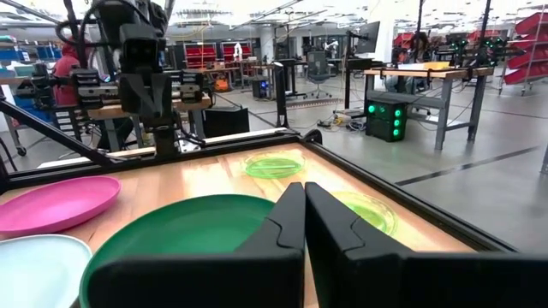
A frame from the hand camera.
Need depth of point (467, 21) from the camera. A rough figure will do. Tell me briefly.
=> The distance from the camera to point (467, 21) is 424 centimetres.
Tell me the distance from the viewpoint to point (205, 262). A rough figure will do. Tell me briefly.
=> In this image, the depth of point (205, 262) is roughly 4 centimetres.
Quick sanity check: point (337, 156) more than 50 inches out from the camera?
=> Nope.
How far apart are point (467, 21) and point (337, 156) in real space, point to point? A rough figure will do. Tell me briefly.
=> The distance separating point (467, 21) and point (337, 156) is roughly 500 centimetres.
